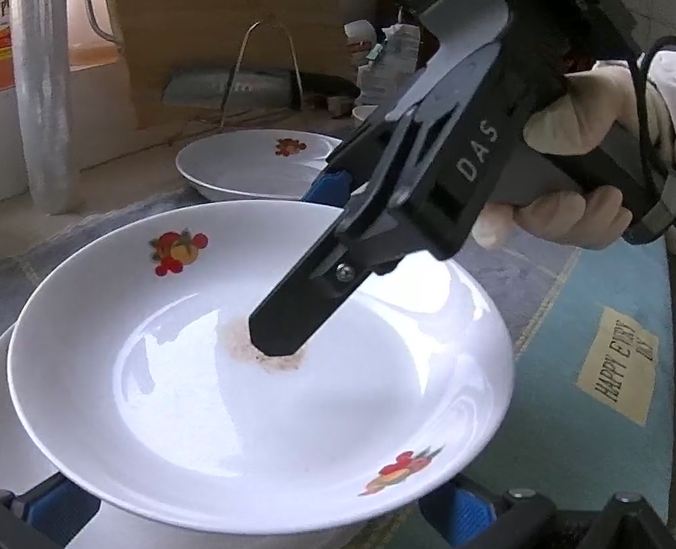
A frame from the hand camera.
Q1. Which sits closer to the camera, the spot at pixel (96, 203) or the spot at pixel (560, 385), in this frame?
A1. The spot at pixel (560, 385).

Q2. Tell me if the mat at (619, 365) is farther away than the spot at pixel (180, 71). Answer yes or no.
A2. No.

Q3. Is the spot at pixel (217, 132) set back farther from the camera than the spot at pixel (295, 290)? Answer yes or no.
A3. Yes.

